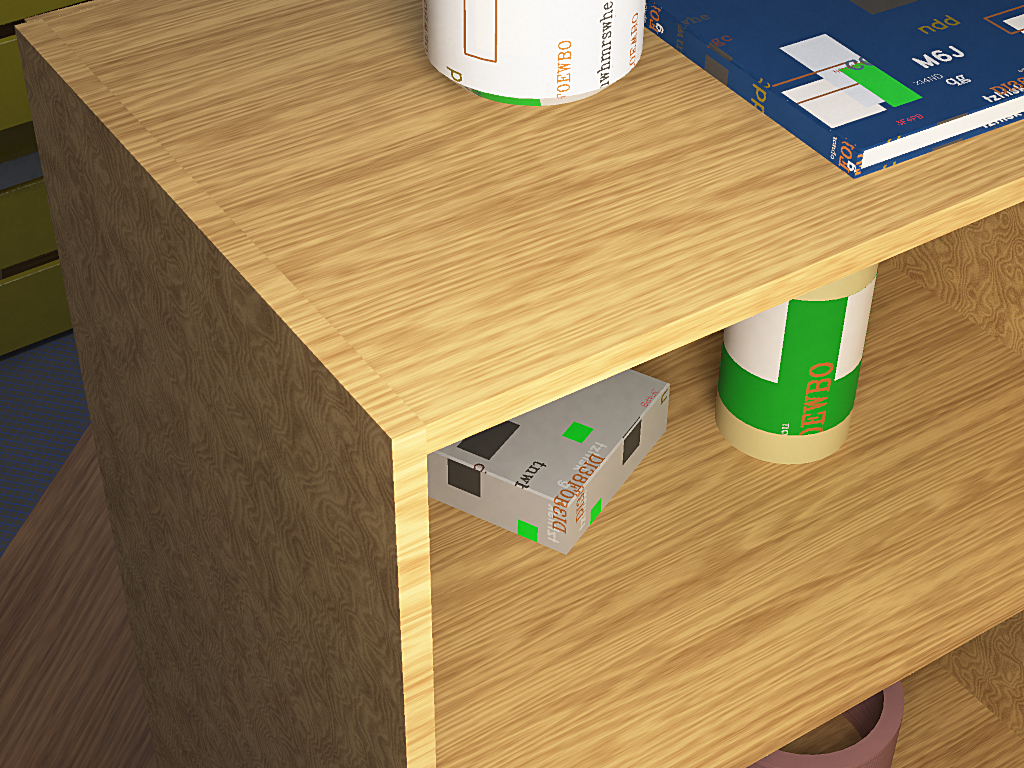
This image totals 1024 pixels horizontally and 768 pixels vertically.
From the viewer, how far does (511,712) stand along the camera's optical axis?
1.902 feet

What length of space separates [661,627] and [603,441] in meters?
0.077

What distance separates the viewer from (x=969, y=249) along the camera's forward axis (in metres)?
0.734

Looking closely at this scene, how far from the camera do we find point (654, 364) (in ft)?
2.373

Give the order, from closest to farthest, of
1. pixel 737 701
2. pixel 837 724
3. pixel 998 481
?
pixel 737 701
pixel 998 481
pixel 837 724

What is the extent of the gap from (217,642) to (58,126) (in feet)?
0.596

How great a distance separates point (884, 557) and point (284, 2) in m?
0.293

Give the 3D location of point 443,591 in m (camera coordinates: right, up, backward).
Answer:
(-0.025, -0.075, -0.622)

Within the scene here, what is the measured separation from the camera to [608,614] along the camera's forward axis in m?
0.614

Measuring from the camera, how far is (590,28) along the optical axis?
1.582 ft

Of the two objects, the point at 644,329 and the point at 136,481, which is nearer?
the point at 644,329

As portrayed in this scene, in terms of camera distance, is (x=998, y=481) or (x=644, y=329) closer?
(x=644, y=329)

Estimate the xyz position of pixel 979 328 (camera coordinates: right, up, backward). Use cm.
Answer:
(20.1, 2.4, -74.4)

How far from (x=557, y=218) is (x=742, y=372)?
0.725ft

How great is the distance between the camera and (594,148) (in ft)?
1.584

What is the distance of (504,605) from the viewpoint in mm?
617

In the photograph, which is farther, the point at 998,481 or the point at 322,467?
the point at 998,481

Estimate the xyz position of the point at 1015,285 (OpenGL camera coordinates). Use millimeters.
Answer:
(209, 41, -718)

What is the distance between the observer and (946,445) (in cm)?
68.6

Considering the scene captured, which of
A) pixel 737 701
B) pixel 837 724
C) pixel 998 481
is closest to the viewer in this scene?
pixel 737 701

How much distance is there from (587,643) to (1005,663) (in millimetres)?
295

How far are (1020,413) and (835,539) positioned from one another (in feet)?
0.369

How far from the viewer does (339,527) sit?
17.28 inches
